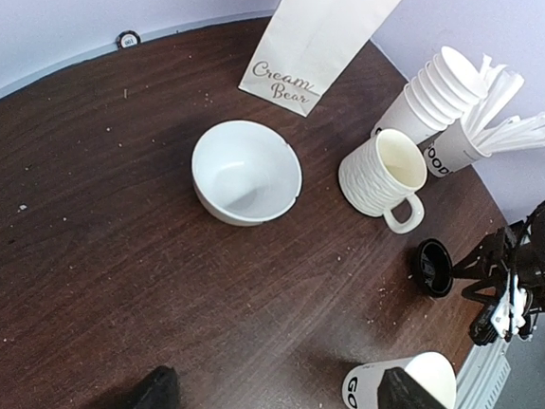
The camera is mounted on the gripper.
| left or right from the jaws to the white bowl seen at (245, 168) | left |
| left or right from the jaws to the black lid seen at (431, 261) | right |
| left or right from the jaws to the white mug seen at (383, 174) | right |
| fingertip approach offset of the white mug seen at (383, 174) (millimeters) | 298 |
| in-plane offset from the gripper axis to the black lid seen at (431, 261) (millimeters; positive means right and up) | 234, -155 |
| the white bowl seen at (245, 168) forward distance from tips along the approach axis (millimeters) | 299 |
